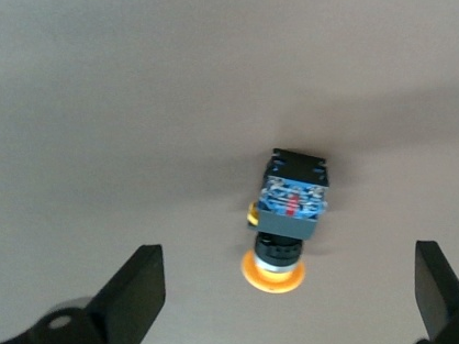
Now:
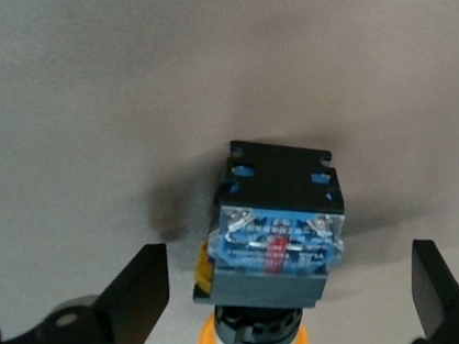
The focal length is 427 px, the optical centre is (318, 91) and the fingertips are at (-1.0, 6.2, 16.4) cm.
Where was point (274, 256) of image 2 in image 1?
[292, 206]
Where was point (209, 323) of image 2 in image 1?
[252, 245]
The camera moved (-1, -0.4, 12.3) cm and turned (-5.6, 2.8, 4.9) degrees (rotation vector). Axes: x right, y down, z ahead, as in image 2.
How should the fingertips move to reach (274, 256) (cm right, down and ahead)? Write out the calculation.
Match in image 1: (292, 206)
Lens distortion: small
With the camera's turn undone = (292, 206) rotated by (5.6, -2.8, -4.9) degrees = (280, 165)
Shift in y = 165 − 256 = -91 px
Pixels from centre = 165 − 91 = 74 px
Depth = (focal length × move down − pixels from centre × move ahead) / shift = (427 × (-0.4) − 74 × 12.3) / (-91) = (-170.8 − 910.2) / (-91) = -1081 / (-91) = 11.9 cm
Right of the camera = (x − centre x) × depth / focal length = (274 − 318) × 11.9 / 427 = -1.2 cm
Down from the camera = (y − centre y) × depth / focal length = (256 − 91) × 11.9 / 427 = 4.6 cm
From the fingertips = (right, down, depth) − fingertips = (-1.2, 4.6, 11.9) − (-1.0, 6.2, 16.4) = (-0.2, -1.6, -4.5) cm
Between the fingers? no
